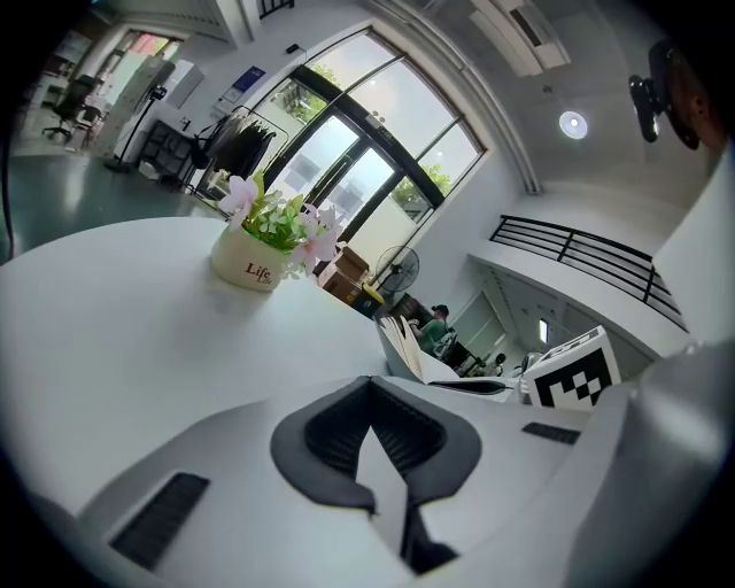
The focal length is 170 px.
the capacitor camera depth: no capacitor in view
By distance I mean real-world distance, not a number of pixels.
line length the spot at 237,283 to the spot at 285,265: 0.079 m
